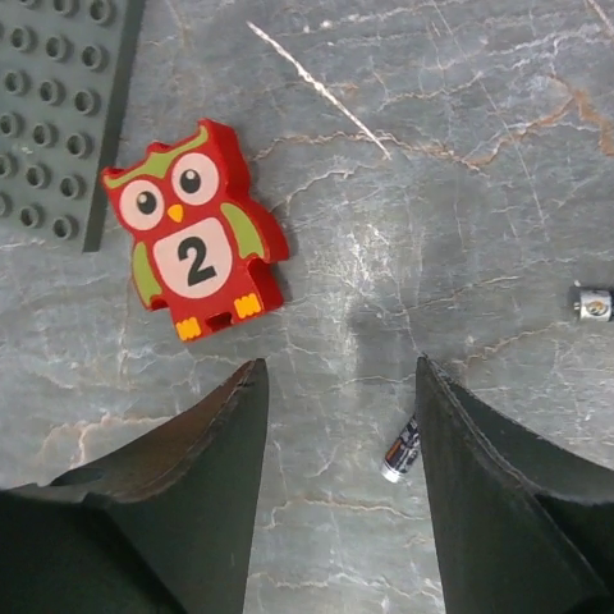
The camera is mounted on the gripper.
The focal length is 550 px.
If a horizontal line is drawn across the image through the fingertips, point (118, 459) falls below it.
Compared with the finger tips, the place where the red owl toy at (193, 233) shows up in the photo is higher.
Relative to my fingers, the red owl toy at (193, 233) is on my left.
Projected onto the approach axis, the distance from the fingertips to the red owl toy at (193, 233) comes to 6 cm.
